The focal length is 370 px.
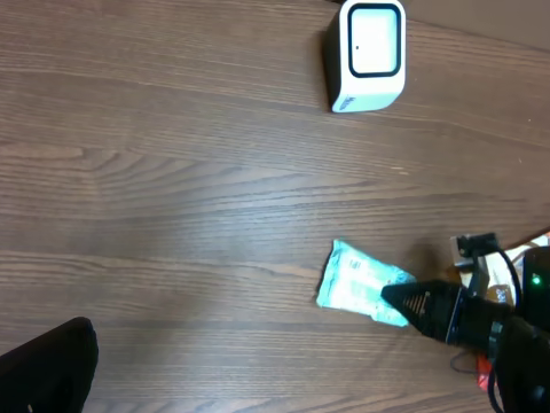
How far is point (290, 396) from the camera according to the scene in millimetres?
459

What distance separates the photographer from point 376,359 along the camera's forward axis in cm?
48.6

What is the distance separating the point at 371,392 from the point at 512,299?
0.234 meters

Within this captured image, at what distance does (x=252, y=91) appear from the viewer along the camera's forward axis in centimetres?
49.1

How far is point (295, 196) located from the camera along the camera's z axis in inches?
19.19

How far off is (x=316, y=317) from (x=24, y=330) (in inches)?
13.10

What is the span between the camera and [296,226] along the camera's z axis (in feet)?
1.587

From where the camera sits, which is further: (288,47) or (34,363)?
(288,47)

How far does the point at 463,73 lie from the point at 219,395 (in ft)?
1.874

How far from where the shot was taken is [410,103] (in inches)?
21.17

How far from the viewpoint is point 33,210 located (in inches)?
16.70

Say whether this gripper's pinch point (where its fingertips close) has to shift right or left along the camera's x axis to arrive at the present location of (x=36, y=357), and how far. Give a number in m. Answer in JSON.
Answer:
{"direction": "left", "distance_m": 0.052}

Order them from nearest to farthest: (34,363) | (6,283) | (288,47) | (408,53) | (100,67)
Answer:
(34,363), (6,283), (100,67), (288,47), (408,53)

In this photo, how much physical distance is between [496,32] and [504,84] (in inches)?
3.39

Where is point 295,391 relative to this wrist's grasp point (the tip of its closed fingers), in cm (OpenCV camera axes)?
(2.3, 19.7, 36.6)

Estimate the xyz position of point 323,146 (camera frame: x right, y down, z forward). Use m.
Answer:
(0.066, -0.081, 0.503)

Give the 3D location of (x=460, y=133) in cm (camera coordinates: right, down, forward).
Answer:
(27.9, -11.0, 55.0)

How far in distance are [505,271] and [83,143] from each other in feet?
1.898

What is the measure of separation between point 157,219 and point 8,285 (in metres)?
0.170

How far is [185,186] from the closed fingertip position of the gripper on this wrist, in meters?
0.387

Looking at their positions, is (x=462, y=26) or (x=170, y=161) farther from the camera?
(x=462, y=26)

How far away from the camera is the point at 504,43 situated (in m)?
0.585

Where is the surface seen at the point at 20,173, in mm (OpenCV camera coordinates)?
(-286, -37, 425)

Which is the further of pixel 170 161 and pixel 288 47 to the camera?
pixel 288 47

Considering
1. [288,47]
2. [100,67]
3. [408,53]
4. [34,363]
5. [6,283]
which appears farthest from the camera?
[408,53]

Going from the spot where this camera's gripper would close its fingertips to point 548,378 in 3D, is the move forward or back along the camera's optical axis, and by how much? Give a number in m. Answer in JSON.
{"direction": "back", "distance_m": 0.032}

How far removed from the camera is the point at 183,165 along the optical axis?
1.519 feet
